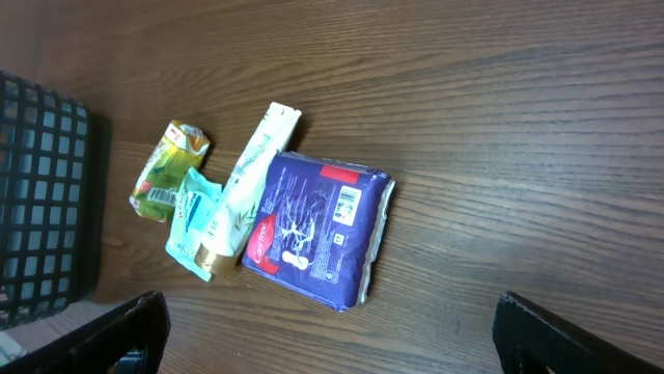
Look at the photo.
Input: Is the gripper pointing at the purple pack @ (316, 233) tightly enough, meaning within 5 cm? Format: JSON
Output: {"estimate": false}
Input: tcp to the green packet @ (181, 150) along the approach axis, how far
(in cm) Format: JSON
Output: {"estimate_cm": 33.8}
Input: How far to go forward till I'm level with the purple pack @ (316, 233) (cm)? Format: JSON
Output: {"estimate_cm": 18.9}
